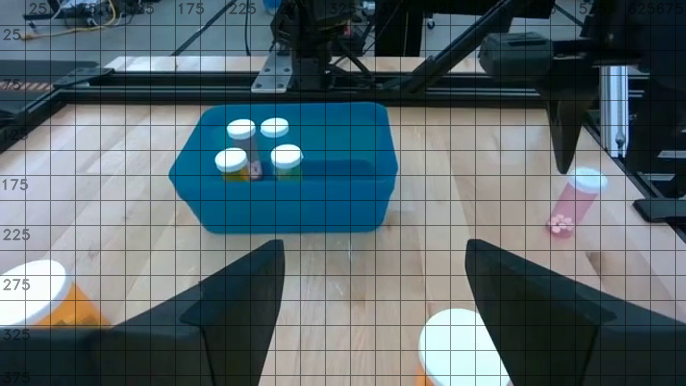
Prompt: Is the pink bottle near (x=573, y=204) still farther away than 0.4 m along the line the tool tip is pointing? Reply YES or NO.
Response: NO

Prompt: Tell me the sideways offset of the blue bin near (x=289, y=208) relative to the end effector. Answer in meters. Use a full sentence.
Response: Measured left/right from the fingertips, the blue bin near (x=289, y=208) sits 0.057 m left.

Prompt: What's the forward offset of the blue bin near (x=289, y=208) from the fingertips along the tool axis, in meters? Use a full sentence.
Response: The gripper's remaining advance to be level with the blue bin near (x=289, y=208) is 0.172 m.

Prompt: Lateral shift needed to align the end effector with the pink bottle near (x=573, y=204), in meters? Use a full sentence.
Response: The left-right offset of the pink bottle near (x=573, y=204) with respect to the end effector is 0.178 m right.

